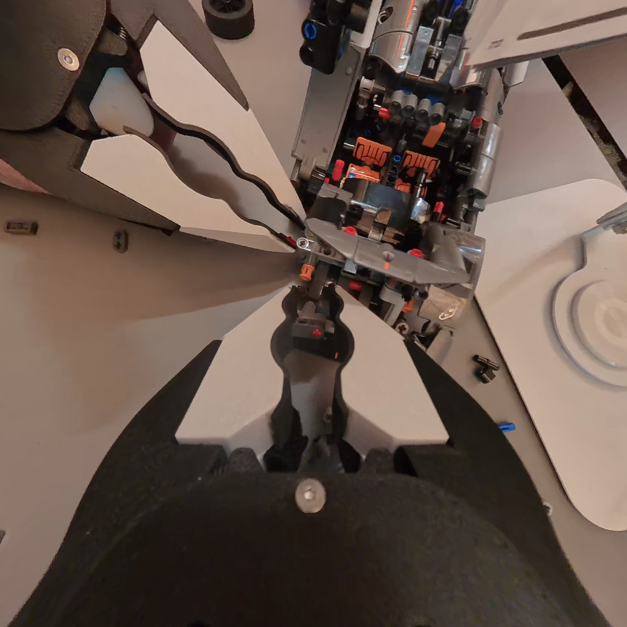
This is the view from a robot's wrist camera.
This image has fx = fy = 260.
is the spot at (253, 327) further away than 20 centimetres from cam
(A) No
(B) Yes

(A) No

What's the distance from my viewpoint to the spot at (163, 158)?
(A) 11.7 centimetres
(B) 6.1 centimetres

(A) 11.7 centimetres

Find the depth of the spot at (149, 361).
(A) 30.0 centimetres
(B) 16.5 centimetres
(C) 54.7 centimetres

(B) 16.5 centimetres

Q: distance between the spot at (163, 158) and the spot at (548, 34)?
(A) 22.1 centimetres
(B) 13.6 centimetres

(B) 13.6 centimetres

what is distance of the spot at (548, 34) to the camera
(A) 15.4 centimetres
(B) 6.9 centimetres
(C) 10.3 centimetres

(B) 6.9 centimetres

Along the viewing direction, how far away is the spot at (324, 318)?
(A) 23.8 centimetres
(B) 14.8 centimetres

(B) 14.8 centimetres

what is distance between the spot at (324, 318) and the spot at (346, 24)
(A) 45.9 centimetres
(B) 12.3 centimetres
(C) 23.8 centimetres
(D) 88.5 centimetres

(B) 12.3 centimetres

